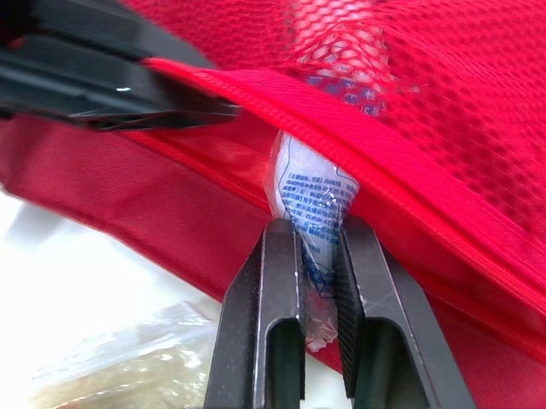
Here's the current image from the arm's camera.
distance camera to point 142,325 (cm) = 11
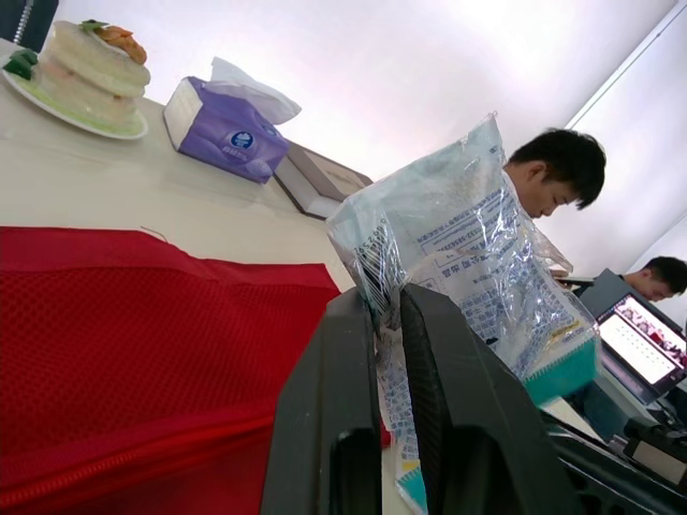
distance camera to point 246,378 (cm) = 25
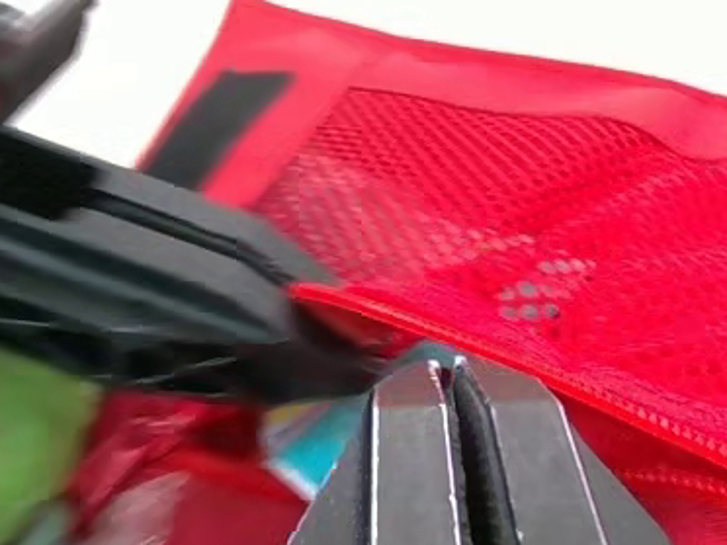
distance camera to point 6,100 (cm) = 13
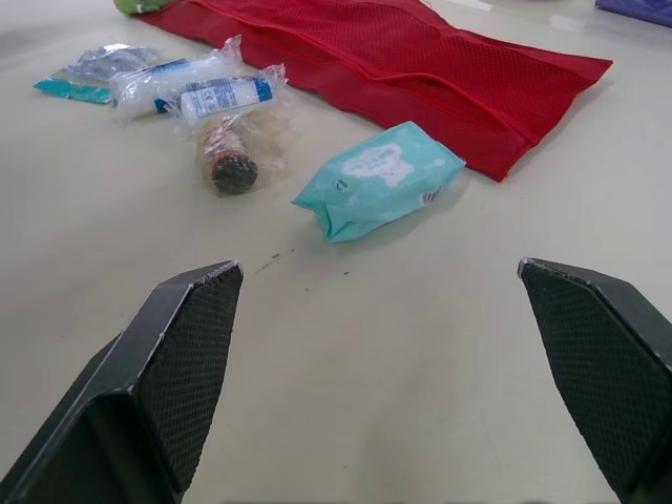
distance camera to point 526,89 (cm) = 32
